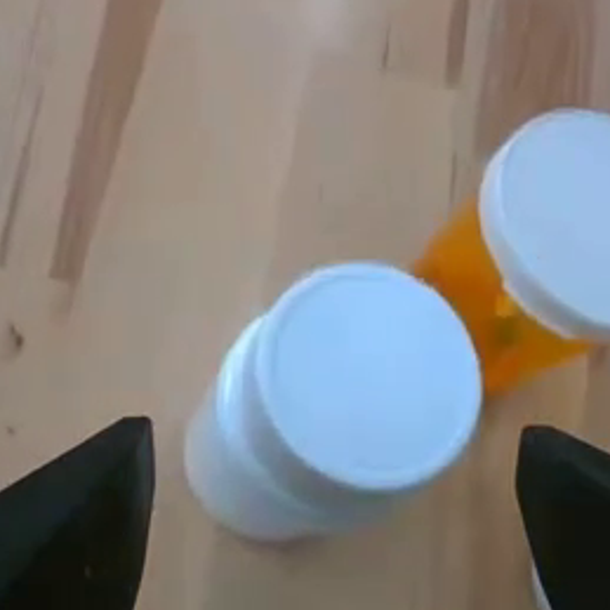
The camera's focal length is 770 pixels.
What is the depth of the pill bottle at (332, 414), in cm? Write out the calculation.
Real size ≈ 3.4 cm
Edges: (253, 322), (404, 497)
Size in the image = √((404 − 253)² + (497 − 322)²) = 231 px
Distance from the camera = focal length × real size ÷ size in the image = 770 × 3.4 ÷ 231 = 11.3 cm
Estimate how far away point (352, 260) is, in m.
0.200
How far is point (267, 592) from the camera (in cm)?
16.8
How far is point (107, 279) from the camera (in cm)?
18.3
